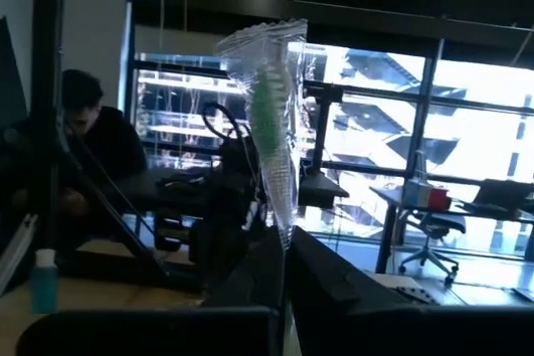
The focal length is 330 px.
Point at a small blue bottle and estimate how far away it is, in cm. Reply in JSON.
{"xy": [44, 272], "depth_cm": 45.8}
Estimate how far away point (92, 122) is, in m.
1.21
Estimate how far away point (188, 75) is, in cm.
326.9
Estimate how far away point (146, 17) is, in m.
3.18
